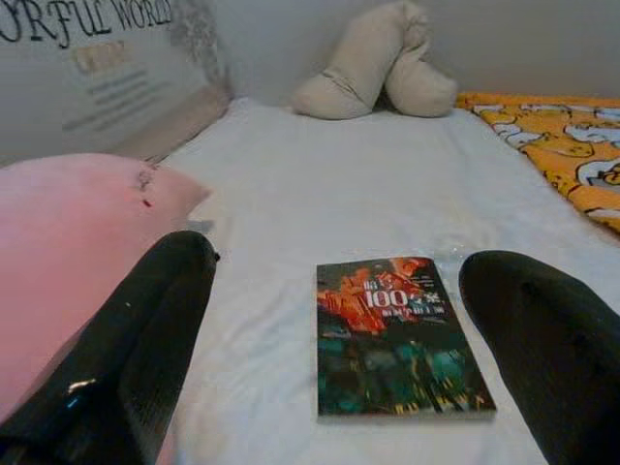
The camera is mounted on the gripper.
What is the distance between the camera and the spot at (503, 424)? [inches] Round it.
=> 13 inches.
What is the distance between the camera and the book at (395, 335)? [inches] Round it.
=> 16 inches.
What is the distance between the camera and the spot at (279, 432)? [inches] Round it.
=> 13 inches.
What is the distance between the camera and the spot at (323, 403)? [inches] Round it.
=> 13 inches.
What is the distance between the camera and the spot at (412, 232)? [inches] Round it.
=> 23 inches.
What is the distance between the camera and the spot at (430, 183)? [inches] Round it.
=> 29 inches.
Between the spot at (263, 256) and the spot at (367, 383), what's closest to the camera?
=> The spot at (367, 383).
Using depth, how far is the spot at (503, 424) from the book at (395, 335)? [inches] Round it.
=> 5 inches.
